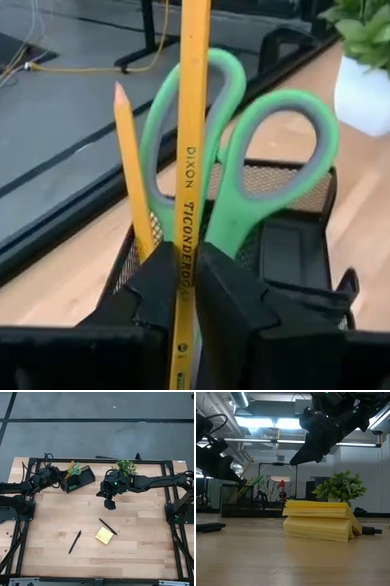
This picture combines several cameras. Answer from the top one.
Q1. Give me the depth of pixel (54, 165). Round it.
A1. Looks like 184cm.

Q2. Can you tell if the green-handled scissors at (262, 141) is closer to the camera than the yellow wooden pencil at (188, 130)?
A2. no

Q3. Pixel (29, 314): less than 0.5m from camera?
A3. yes

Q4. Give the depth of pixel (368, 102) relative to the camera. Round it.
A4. It's about 36cm away.

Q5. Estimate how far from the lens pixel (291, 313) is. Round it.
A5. Roughly 7cm.

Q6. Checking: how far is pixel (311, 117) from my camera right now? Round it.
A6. About 14cm.

